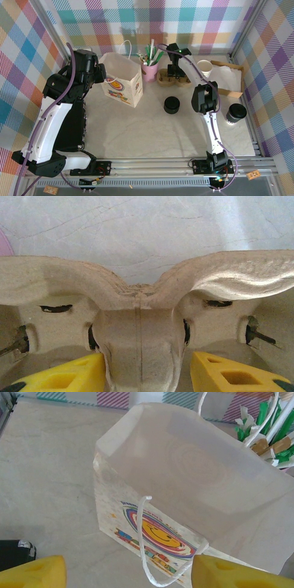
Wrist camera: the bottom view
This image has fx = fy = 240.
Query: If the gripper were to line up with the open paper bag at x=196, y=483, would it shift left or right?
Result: For the open paper bag at x=196, y=483, it's right.
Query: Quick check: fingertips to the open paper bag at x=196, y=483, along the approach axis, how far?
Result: Close to 27.2 cm.
